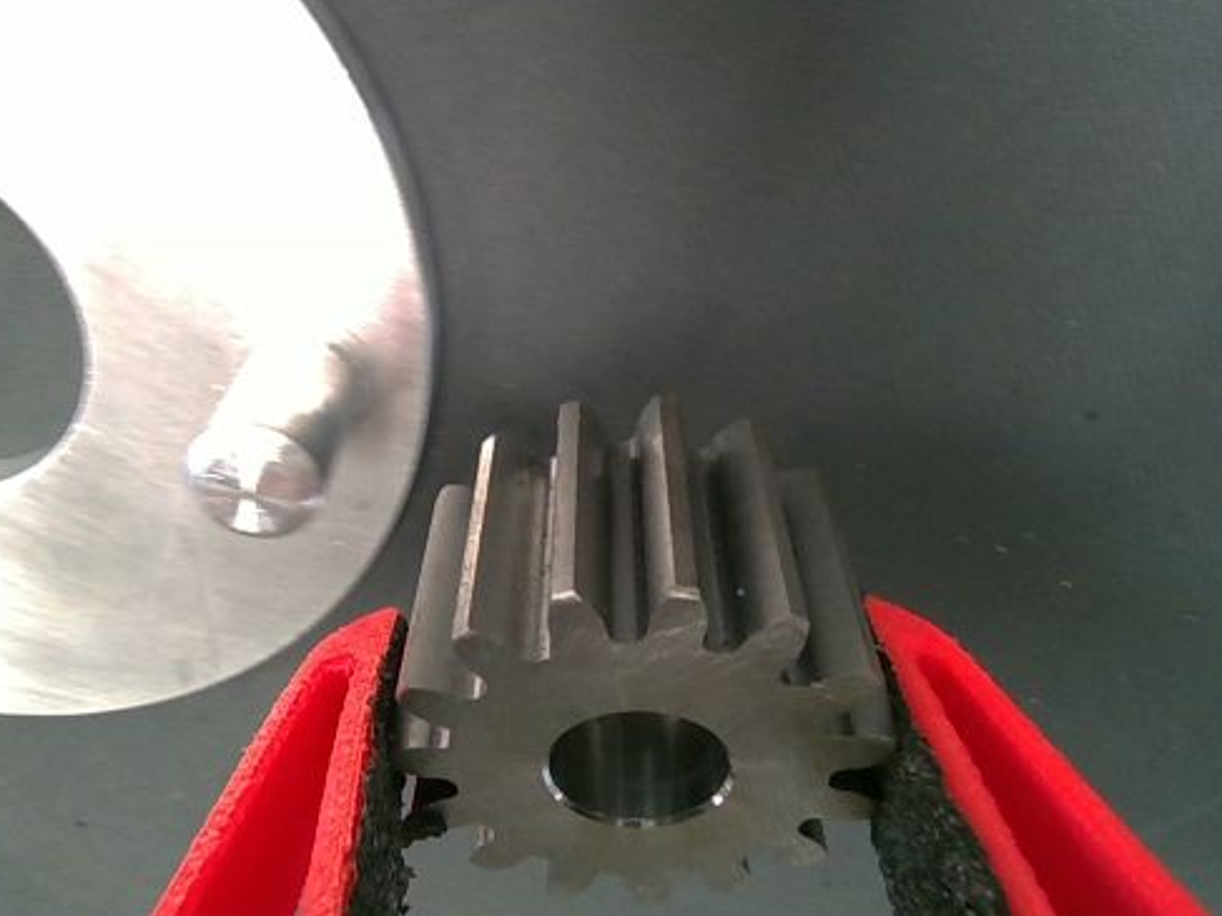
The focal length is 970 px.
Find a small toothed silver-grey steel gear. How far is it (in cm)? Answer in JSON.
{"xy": [643, 686], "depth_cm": 7.7}
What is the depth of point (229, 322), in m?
0.12
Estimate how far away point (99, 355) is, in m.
0.12
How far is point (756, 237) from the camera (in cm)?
11.7
